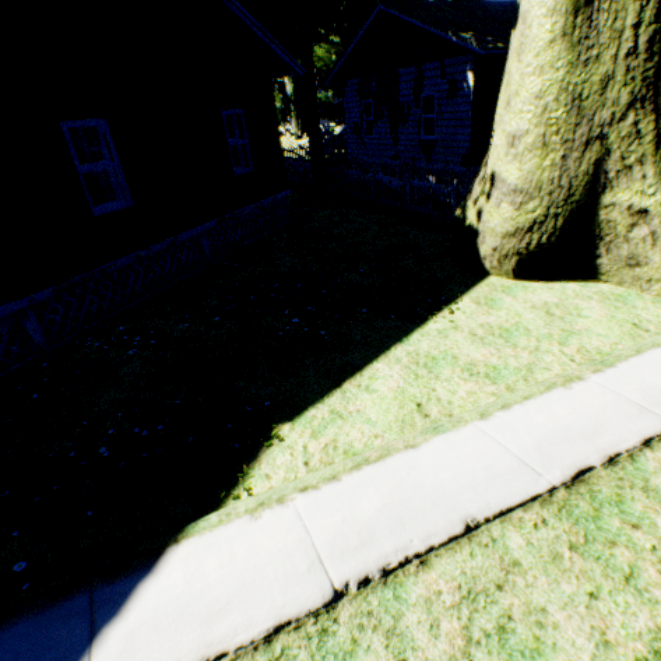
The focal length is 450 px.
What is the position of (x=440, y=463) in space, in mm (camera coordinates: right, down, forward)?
(1139, 1380, 4439)

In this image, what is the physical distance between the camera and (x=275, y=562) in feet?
11.9

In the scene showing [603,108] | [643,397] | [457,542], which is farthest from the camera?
[603,108]

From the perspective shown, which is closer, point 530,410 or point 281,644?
point 281,644

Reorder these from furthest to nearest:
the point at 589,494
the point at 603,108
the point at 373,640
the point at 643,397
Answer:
the point at 603,108, the point at 643,397, the point at 589,494, the point at 373,640

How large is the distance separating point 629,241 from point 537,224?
1.59m

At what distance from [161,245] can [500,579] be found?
9653mm

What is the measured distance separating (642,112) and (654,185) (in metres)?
1.17

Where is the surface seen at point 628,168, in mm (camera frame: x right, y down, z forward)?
(5064, -2715, 7630)

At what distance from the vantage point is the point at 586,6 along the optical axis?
24.5 ft

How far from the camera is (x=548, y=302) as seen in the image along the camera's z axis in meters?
7.93

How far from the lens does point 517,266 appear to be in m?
8.88

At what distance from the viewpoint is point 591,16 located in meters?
7.47

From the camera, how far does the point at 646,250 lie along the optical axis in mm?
7644

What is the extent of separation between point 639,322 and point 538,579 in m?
5.38

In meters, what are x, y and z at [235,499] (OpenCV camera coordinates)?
(-0.96, 1.73, 4.45)

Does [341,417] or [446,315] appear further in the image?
[446,315]

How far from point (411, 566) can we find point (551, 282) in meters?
7.09

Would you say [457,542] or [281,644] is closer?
[281,644]

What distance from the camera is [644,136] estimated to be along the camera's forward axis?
744 centimetres

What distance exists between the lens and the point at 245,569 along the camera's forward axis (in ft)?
11.8

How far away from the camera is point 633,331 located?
663 cm

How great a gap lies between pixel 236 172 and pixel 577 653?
1318 cm
